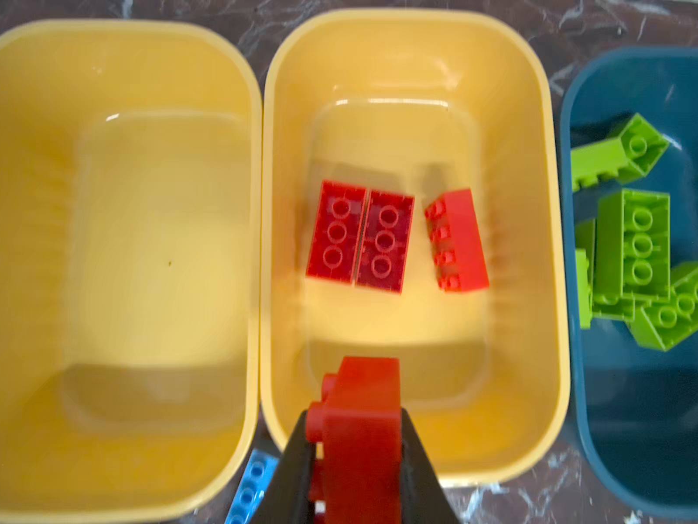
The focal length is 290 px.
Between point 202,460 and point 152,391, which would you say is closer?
point 202,460

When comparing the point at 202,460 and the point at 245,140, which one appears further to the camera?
the point at 245,140

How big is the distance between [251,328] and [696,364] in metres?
0.321

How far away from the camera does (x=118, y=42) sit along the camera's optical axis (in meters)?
0.172

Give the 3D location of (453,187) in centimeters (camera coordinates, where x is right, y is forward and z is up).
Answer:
(8.1, 22.6, 5.4)

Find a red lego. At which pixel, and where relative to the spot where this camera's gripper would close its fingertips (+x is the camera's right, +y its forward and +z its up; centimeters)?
[364,384], offset (0.3, -1.3, 1.9)

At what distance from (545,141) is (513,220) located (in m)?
0.048

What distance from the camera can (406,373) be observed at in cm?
21.4

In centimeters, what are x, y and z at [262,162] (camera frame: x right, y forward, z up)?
(-4.7, 16.2, 5.1)

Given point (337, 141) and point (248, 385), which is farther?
point (337, 141)

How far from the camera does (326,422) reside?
7.0cm

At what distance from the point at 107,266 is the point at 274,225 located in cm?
14.5

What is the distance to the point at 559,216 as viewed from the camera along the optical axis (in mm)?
162

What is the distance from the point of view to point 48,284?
0.202m

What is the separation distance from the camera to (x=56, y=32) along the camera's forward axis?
16.5 cm

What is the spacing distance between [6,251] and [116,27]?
5.46 inches

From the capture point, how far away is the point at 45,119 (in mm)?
197

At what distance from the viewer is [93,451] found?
0.188 meters
